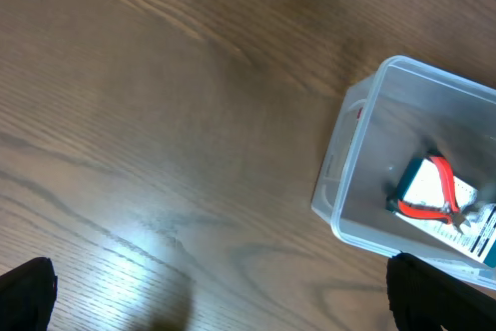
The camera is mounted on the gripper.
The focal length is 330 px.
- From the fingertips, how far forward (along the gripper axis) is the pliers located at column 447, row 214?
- 9.6 in
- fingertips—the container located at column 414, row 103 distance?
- 15.3 in
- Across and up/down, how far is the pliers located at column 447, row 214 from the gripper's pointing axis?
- Right 10.1 in, down 6.2 in
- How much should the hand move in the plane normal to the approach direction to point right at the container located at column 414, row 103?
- Right 8.8 in, down 1.7 in
